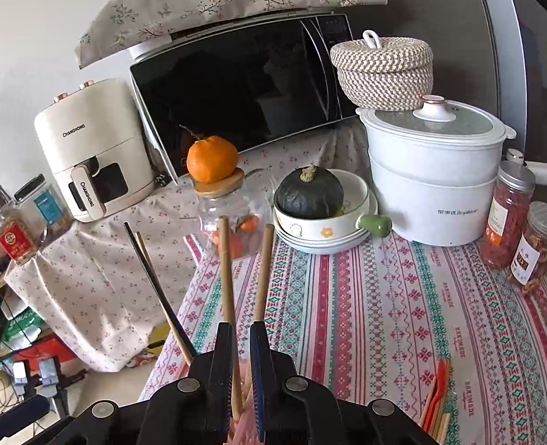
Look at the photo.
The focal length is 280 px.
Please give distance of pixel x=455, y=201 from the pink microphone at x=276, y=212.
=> Not found
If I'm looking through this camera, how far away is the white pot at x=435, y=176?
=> 30.6cm
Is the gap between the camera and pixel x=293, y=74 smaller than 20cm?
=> Nope
